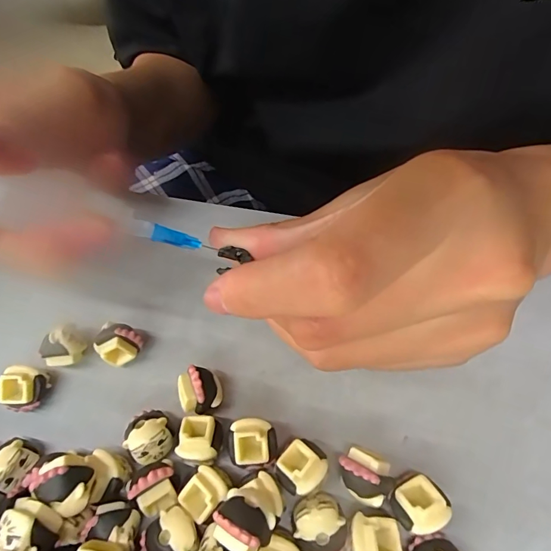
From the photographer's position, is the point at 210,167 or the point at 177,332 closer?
the point at 177,332

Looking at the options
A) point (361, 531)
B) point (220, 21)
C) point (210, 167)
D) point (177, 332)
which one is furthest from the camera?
point (210, 167)

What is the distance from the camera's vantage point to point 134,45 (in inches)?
13.16

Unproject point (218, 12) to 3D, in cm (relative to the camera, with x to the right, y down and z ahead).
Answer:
(-3.5, -16.3, 25.0)

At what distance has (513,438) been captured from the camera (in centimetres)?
14.3

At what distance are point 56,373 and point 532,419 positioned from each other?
0.178m

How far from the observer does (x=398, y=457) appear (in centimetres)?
14.2

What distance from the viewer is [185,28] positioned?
0.271 metres

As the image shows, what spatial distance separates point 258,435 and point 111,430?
0.058m

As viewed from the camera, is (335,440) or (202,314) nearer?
(335,440)

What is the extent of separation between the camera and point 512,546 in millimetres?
128

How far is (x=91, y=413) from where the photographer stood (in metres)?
0.153

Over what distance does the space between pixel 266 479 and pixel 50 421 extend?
0.086 metres

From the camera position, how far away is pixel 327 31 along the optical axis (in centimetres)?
23.8

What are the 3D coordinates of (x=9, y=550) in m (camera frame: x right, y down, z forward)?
(-0.071, 0.073, 0.105)

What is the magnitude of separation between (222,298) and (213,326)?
0.229ft

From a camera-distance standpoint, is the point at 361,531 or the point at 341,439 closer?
the point at 361,531

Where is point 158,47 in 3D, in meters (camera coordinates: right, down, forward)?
(-0.094, -0.184, 0.324)

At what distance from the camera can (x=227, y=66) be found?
11.17 inches

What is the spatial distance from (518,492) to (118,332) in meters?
0.146

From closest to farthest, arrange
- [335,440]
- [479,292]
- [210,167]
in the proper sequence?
[479,292] < [335,440] < [210,167]

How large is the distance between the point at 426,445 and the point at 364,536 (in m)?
0.040

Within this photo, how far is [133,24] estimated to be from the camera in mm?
315
